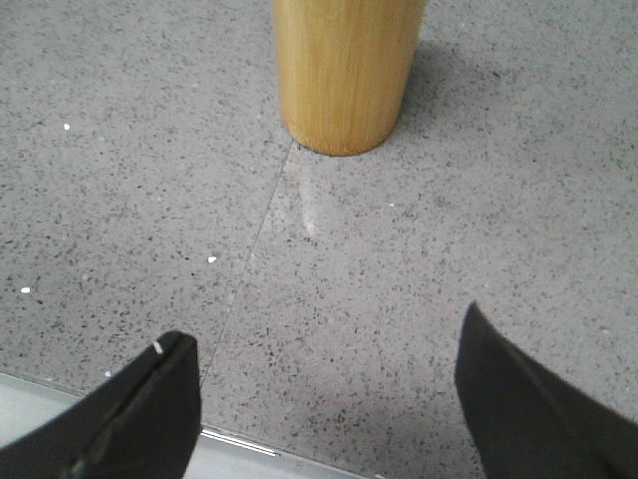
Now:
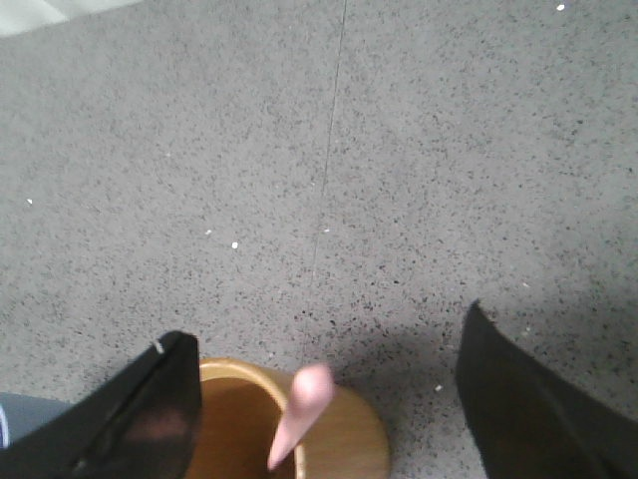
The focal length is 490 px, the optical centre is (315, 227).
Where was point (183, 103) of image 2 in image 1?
out of view
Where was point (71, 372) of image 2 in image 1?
[69, 17]
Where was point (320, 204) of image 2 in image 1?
out of view
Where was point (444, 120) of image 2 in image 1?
out of view
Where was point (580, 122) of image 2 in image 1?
out of view
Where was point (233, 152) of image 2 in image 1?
out of view
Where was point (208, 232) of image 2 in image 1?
out of view
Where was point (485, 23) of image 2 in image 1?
out of view
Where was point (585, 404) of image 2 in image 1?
on the gripper
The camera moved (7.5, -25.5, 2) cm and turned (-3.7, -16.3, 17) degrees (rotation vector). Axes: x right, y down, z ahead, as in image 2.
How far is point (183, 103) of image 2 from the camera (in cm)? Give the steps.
Same point in image 1: out of view, so can't triangulate
Depth by eye: about 45.9 cm
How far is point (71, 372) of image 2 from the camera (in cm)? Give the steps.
Same point in image 1: (69, 17)
Lens distortion: small
Without the rotation = (69, 17) rotated by (3.7, 16.3, -17) degrees = (171, 60)
Disparity in y = 60 - 372 = -312 px
Pixels from centre = 60 - 227 = -167 px
Depth = (focal length * move down - pixels from centre * move ahead) / disparity = (490 * (-25.5) - (-167) * 2) / (-312) = (-12495 - (-334)) / (-312) = -12161 / (-312) = 39.0 cm
